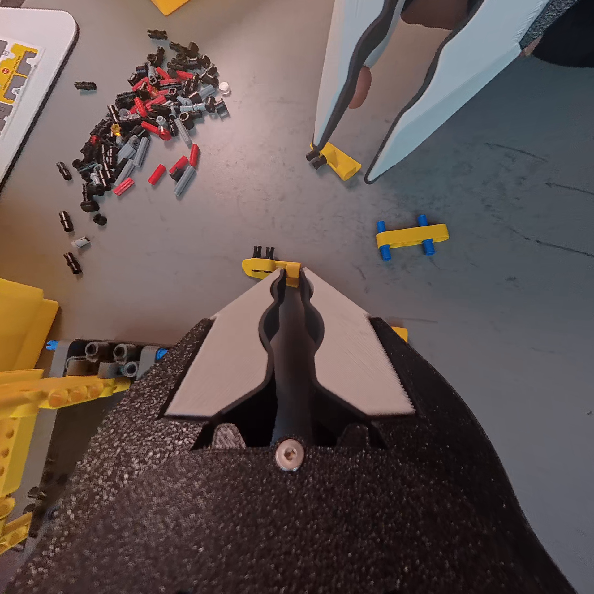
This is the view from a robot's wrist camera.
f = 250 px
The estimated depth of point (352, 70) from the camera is 104mm.
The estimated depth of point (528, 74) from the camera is 161mm.
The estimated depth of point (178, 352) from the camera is 81mm.
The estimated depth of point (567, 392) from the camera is 125mm.
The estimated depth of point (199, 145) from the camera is 185mm.
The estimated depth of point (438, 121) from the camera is 106mm.
